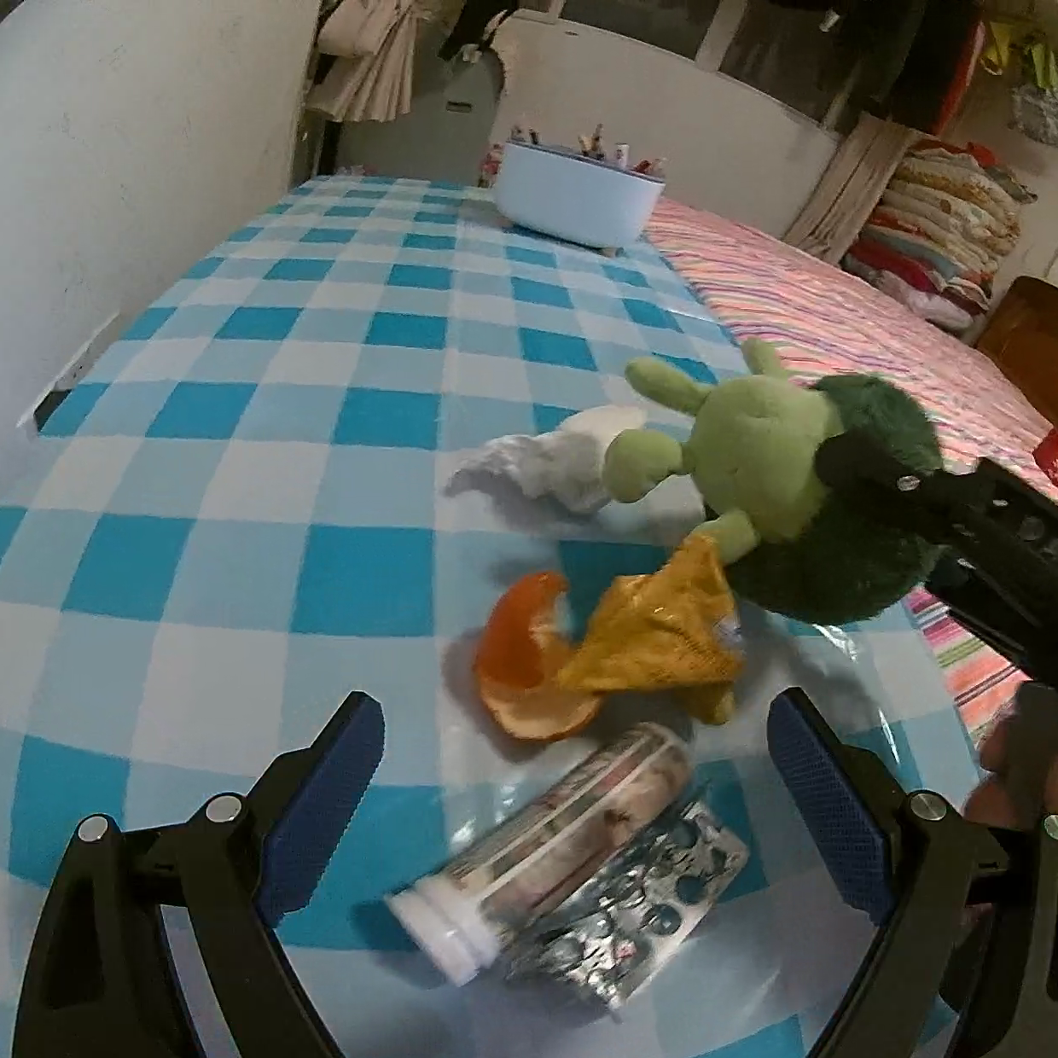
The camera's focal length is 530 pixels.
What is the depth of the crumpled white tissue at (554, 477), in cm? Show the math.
Actual span: about 4.0 cm
Edges: (541, 432), (565, 511)
Apparent span = sqrt((565 - 541)^2 + (511 - 432)^2) = 83 px
Depth = focal length * actual span / apparent span = 530 * 4.0 / 83 = 25.5 cm
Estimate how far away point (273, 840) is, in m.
0.064
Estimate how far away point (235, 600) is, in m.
0.175
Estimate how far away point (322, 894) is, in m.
0.122
